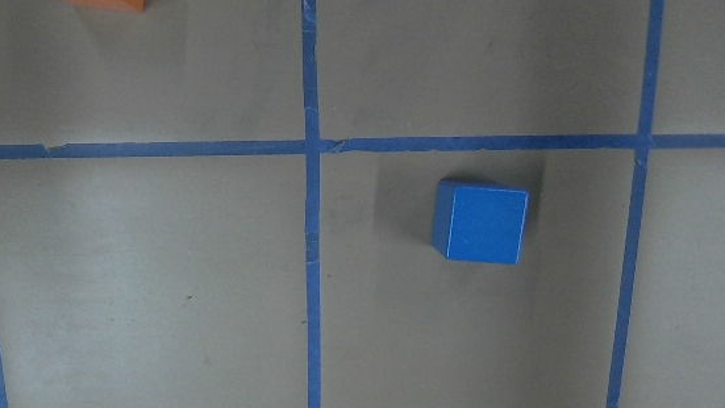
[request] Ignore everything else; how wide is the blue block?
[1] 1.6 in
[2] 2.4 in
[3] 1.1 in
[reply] [2]
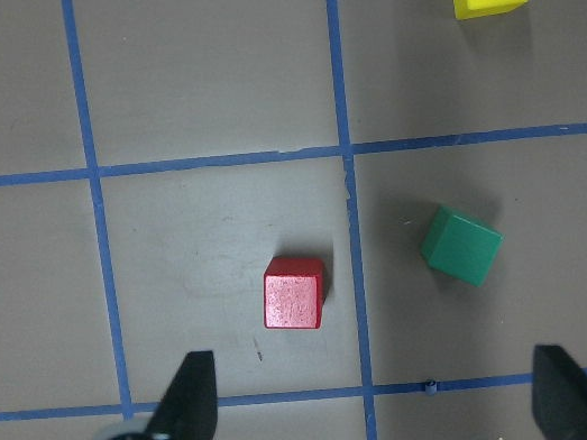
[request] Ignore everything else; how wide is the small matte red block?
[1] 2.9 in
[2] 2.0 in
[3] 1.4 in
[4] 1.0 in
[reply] [2]
